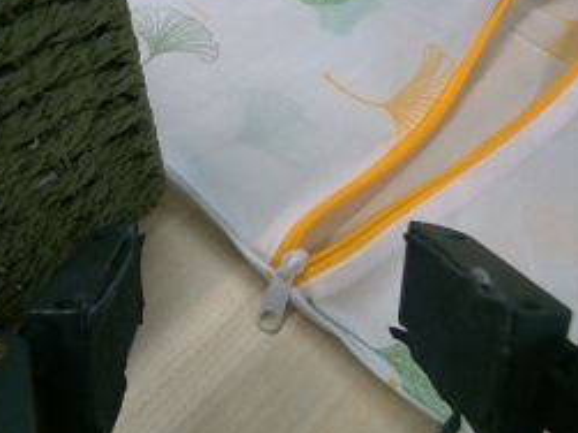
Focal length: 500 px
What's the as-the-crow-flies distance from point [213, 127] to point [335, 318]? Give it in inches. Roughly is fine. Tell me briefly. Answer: The real-world distance between point [213, 127] and point [335, 318] is approximately 4 inches.
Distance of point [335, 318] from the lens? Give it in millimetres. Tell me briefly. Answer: Seen from the camera, point [335, 318] lies at a depth of 165 millimetres.
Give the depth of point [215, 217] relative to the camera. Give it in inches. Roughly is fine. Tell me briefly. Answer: Seen from the camera, point [215, 217] lies at a depth of 7 inches.
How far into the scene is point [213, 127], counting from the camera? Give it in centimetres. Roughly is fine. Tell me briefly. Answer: Seen from the camera, point [213, 127] lies at a depth of 20 centimetres.
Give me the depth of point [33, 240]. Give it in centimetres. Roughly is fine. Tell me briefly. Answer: The z-distance from the camera to point [33, 240] is 13 centimetres.
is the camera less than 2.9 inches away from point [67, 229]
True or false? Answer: False.
